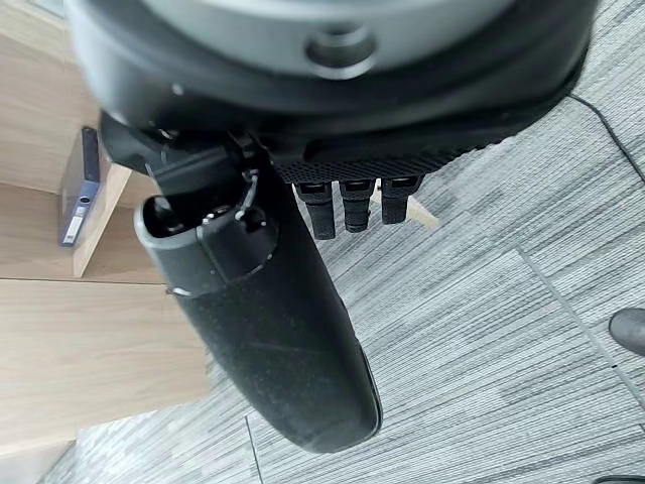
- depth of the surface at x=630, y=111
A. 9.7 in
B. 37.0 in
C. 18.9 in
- C
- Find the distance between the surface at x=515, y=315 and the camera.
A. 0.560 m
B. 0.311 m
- A
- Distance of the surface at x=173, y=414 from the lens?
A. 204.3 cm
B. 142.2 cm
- B
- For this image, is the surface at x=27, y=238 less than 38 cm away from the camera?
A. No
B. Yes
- A
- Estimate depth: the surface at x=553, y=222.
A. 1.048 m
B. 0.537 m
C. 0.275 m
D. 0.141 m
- B
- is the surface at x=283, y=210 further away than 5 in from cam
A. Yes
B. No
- B
